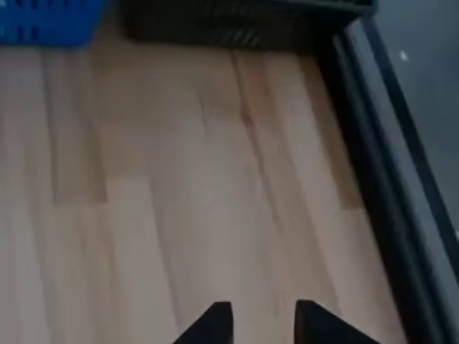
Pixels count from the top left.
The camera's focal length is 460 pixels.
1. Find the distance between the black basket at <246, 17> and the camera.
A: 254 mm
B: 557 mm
A
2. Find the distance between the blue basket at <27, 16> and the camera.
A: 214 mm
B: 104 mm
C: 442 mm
A
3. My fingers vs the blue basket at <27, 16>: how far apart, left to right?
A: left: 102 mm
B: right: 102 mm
A
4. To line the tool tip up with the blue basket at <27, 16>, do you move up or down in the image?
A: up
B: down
A
